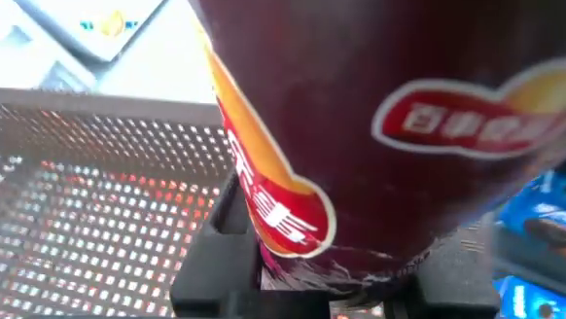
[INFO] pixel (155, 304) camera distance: 24.5 cm
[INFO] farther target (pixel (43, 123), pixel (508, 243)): pixel (508, 243)
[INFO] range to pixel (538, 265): 43.3 cm
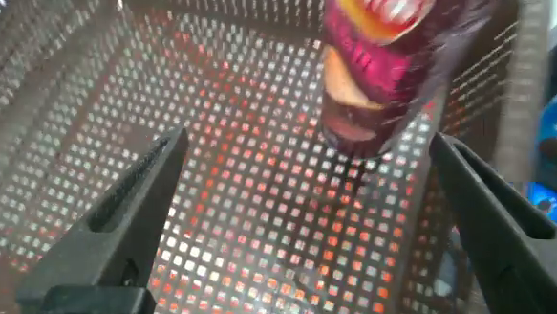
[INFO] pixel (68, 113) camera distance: 30.6 cm
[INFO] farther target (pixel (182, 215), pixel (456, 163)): pixel (182, 215)
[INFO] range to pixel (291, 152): 26.6 cm
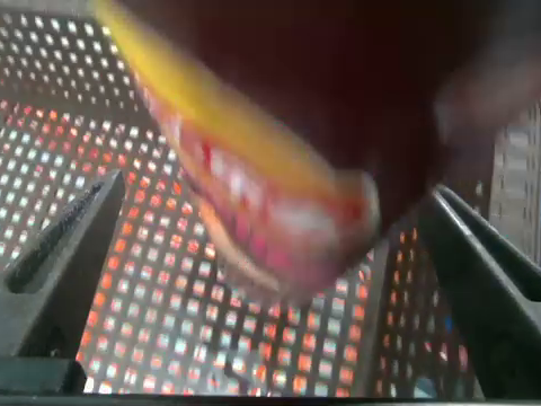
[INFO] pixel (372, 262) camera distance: 21.5 cm
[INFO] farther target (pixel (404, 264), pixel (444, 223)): pixel (404, 264)
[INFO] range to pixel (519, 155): 15.3 cm
